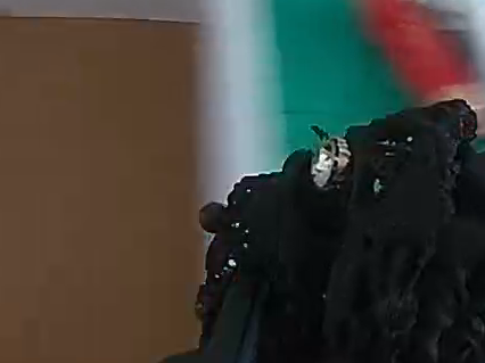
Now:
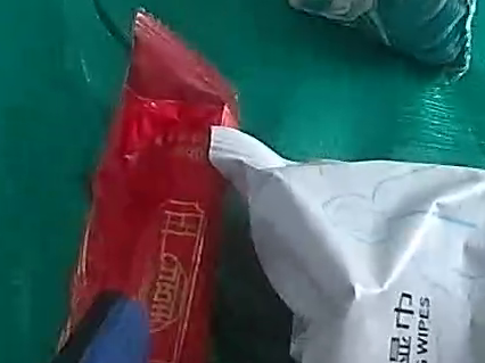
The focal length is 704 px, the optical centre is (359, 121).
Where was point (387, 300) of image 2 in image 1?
out of view
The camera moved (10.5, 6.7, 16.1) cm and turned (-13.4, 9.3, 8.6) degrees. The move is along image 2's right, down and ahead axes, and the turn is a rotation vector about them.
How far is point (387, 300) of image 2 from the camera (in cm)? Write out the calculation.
Match in image 1: out of view, so can't triangulate
Depth ≈ 14.6 cm
